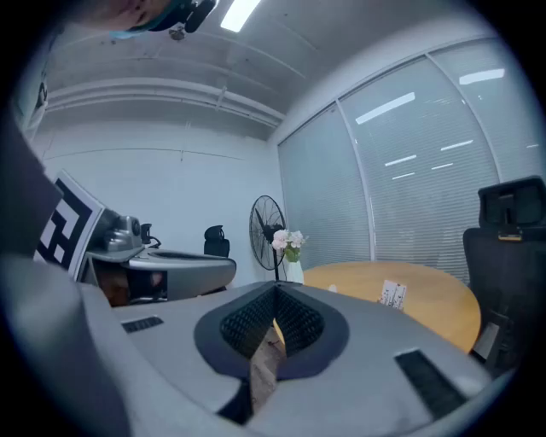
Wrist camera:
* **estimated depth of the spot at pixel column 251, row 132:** 2023 mm
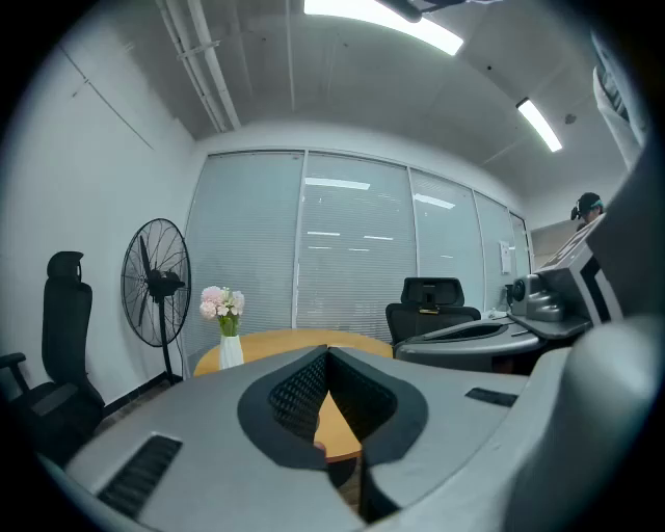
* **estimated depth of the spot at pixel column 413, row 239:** 1379 mm
